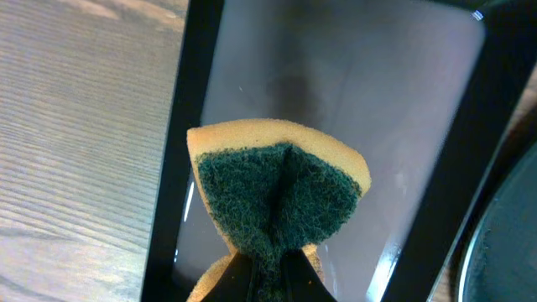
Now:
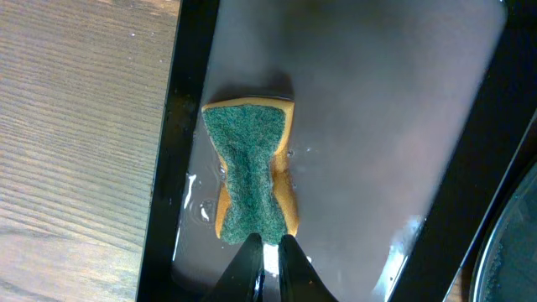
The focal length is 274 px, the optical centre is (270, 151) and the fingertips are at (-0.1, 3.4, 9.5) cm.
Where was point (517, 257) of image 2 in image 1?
[500, 257]
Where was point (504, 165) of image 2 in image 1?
[483, 170]
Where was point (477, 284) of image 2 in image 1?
[463, 284]
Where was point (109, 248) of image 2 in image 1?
[113, 250]
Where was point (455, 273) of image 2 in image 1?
[440, 272]
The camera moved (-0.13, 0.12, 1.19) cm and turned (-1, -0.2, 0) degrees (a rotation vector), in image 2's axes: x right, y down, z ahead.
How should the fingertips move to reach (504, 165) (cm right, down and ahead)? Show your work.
Match in image 1: (483, 170)
Lens distortion: small
With the camera's turn undone = (483, 170) rotated by (1, 0.2, 0) degrees = (484, 165)
Parallax in x = 484 - 504 = -20 px
Pixels from centre = 484 - 270 = 214 px
Depth = (focal length · move right - pixels from centre · move ahead) / parallax = (274 · (-0.13) - 214 · 1.19) / (-20) = (-35.62 - 254.66) / (-20) = -290.28 / (-20) = 14.5 cm
Right of the camera ≈ 12.6 cm
Down from the camera ≈ 0.8 cm
Offset = (right, down, depth) - fingertips = (12.6, 0.8, 14.5) - (-0.1, 3.4, 9.5) = (12.7, -2.6, 5.0) cm
Would closing now pinch that exact spot? no
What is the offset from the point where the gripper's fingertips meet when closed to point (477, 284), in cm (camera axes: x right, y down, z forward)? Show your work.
Match in image 1: (463, 284)
Lens distortion: small
With the camera's turn undone = (463, 284) rotated by (1, 0.2, 0) degrees = (463, 278)
Parallax in x = 463 - 477 = -14 px
Pixels from centre = 463 - 270 = 193 px
Depth = (focal length · move right - pixels from centre · move ahead) / parallax = (274 · (-0.13) - 193 · 1.19) / (-14) = (-35.62 - 229.67) / (-14) = -265.29 / (-14) = 18.9 cm
Right of the camera ≈ 14.5 cm
Down from the camera ≈ 9.4 cm
Offset = (right, down, depth) - fingertips = (14.5, 9.4, 18.9) - (-0.1, 3.4, 9.5) = (14.6, 6.0, 9.4) cm
Would closing now pinch that exact spot? no
